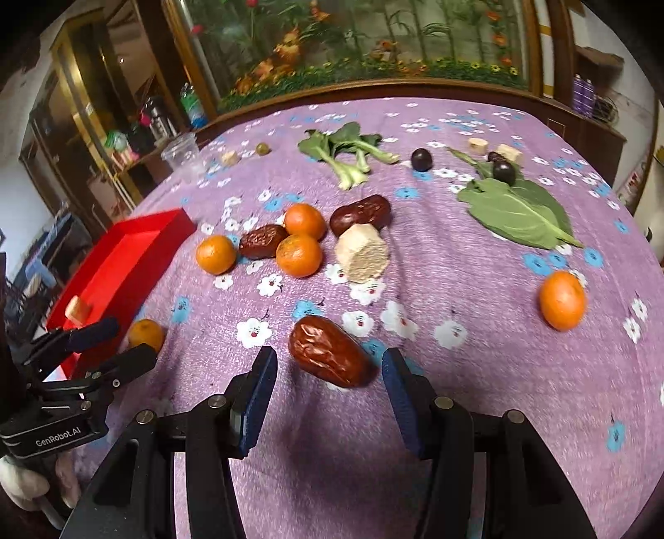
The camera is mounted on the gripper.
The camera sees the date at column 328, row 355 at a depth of 11.9 cm.
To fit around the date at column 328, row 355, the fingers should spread 2.7 cm.
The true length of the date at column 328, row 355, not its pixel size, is 4.7 cm.
